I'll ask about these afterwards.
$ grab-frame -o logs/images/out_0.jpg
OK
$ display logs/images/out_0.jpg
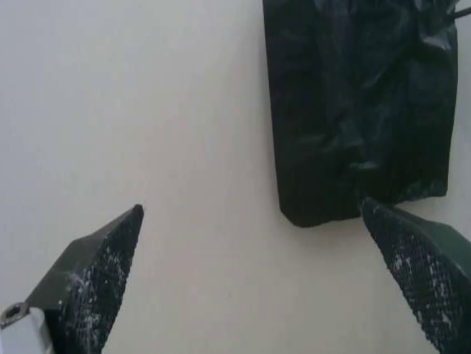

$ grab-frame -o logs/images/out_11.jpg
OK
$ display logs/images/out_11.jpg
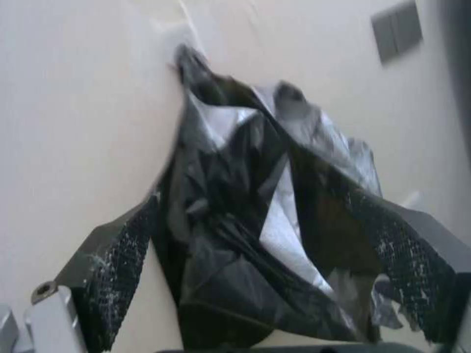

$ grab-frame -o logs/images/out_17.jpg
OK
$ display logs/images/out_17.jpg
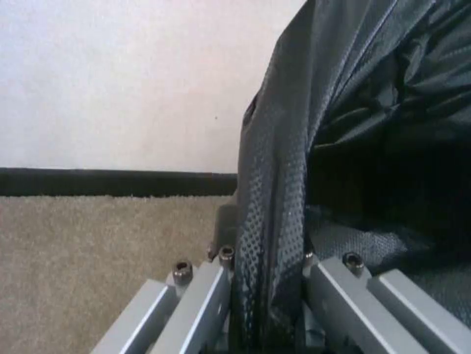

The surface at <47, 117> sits 40.1cm from the camera.
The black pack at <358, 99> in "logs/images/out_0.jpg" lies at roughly 43.3cm from the camera.
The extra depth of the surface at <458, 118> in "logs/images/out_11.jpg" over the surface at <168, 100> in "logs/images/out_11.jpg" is 20.3cm.
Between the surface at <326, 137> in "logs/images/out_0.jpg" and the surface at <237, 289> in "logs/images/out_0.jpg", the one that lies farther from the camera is the surface at <237, 289> in "logs/images/out_0.jpg".
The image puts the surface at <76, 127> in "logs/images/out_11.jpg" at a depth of 28.2cm.
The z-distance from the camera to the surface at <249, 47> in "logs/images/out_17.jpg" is 39.6cm.
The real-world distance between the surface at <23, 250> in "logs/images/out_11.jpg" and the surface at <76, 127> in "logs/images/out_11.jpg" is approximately 11.9cm.
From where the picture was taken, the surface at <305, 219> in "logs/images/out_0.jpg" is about 47.0cm away.
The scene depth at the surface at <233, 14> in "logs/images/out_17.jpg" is 36.0cm.
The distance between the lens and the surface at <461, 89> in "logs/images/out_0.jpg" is 47.5cm.
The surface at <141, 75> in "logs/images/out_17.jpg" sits 39.0cm from the camera.
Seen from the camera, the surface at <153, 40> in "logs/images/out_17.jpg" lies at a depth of 36.0cm.
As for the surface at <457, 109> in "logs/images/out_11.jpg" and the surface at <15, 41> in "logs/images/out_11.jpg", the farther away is the surface at <457, 109> in "logs/images/out_11.jpg".
